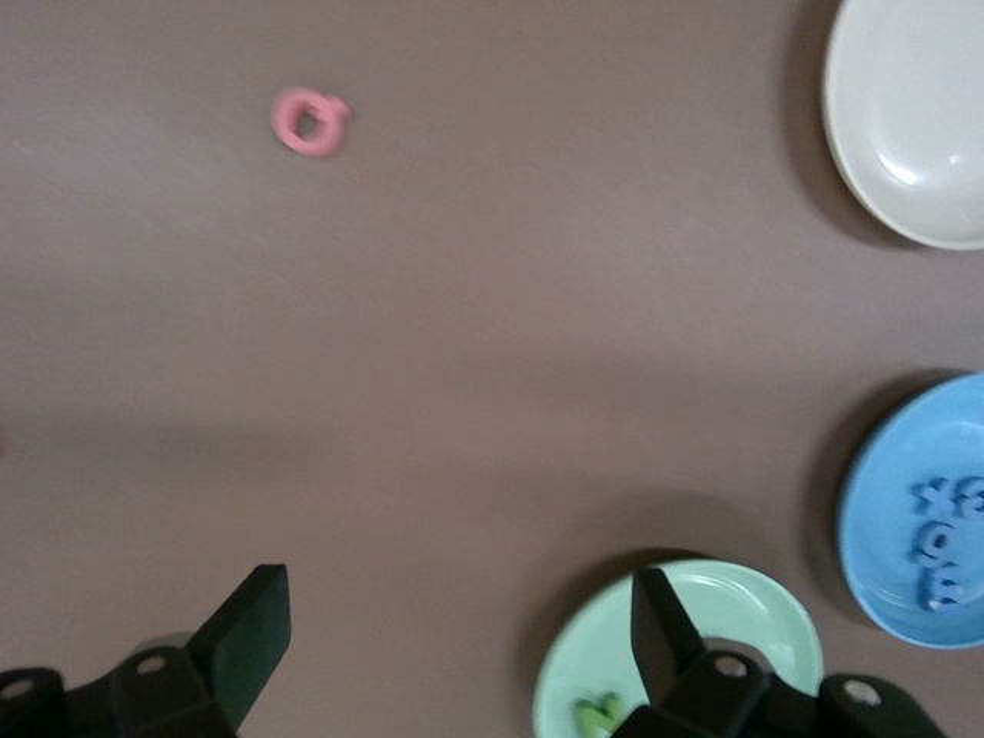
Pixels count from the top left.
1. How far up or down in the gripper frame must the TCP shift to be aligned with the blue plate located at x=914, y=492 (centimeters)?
down: 4.2
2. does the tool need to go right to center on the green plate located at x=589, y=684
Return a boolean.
true
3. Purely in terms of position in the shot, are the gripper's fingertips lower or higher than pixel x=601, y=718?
higher
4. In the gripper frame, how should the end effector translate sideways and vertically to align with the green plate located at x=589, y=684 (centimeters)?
right: 7.4 and down: 17.2
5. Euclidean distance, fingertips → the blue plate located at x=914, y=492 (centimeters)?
39.2
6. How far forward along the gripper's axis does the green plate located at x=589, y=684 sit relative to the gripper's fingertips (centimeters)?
23.1
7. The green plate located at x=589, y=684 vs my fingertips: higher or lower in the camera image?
lower
